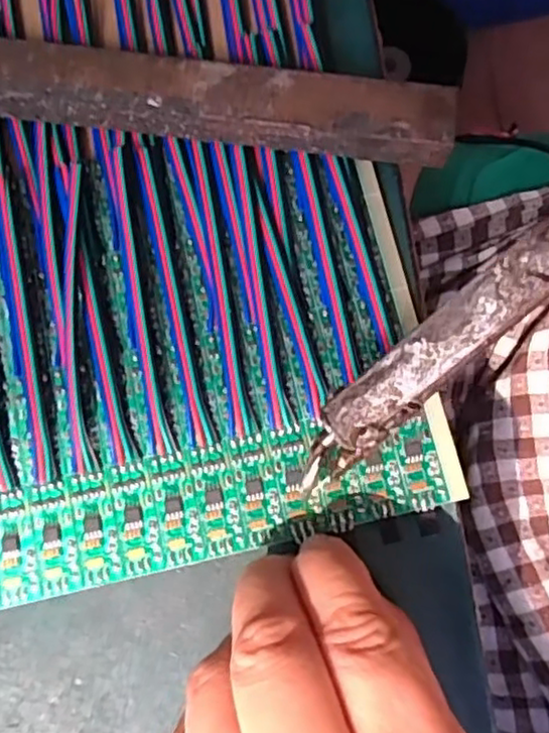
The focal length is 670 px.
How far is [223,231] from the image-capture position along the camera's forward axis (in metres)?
0.21

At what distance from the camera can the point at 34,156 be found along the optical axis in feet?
0.70

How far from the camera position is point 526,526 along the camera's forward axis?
0.31m

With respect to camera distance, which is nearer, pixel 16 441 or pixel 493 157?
pixel 16 441

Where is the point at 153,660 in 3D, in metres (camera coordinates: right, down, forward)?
(-0.035, 0.085, 0.198)

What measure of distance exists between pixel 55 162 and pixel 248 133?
0.06 meters

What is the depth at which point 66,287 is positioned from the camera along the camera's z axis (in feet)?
0.69

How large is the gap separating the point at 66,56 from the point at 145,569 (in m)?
0.16

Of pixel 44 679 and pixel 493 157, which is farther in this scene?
pixel 493 157

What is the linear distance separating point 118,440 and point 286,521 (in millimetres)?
55

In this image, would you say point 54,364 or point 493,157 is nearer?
point 54,364

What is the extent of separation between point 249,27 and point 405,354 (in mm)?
134

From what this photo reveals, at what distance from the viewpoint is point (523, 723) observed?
31.1 centimetres

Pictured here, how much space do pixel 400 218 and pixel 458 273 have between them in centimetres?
14.7

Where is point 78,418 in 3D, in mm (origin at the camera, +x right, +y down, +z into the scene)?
(-59, 15, 202)

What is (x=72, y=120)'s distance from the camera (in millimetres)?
210

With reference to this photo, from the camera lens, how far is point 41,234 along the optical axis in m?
0.21

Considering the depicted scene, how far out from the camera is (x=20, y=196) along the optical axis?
21.5 cm

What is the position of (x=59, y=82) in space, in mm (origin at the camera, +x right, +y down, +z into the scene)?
(-66, -87, 200)

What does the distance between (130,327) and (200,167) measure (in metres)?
0.06

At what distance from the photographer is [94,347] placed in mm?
206
